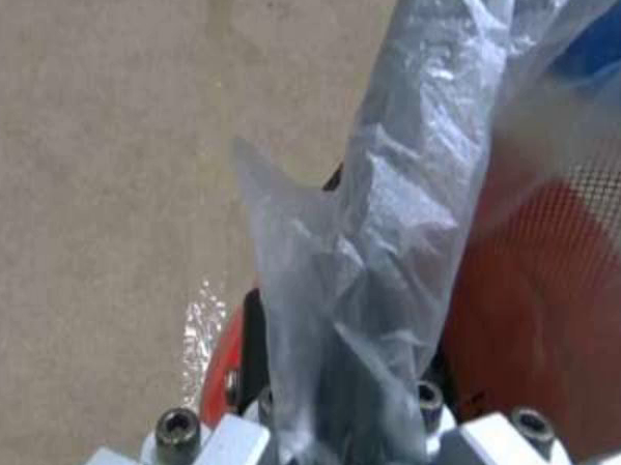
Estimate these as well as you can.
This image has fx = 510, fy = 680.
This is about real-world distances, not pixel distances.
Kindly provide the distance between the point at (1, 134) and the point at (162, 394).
0.380 m

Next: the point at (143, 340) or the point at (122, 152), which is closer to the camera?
the point at (143, 340)

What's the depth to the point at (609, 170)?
0.193 m

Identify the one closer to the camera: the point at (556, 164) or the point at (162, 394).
the point at (556, 164)

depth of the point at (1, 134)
0.641 m

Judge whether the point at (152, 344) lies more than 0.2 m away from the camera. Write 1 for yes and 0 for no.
1

